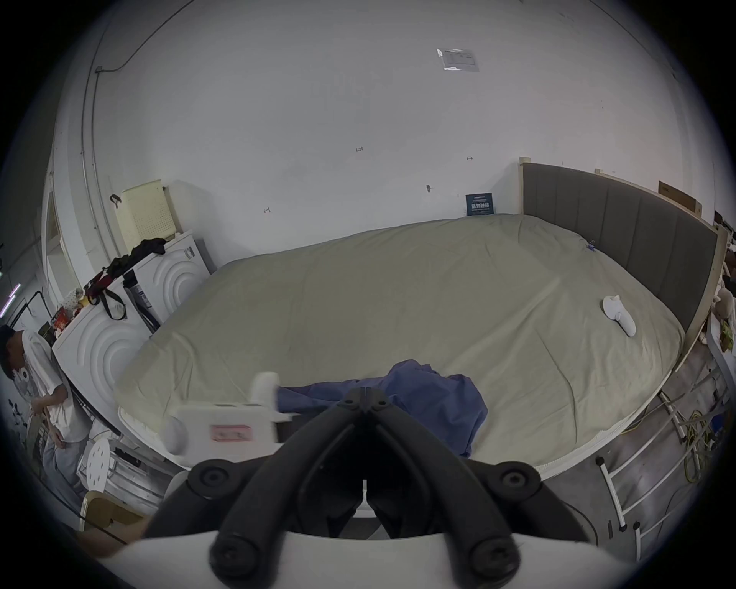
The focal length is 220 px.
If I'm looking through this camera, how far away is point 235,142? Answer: Around 95.6 centimetres.
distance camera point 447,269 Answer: Around 65.2 centimetres.
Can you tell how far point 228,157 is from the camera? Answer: Around 100.3 centimetres.
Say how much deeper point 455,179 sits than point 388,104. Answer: Around 20.3 centimetres.
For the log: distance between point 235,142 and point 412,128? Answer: Around 105.2 centimetres.
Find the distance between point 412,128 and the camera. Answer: Around 93.5 centimetres.
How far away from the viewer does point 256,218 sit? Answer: Around 123.1 centimetres.
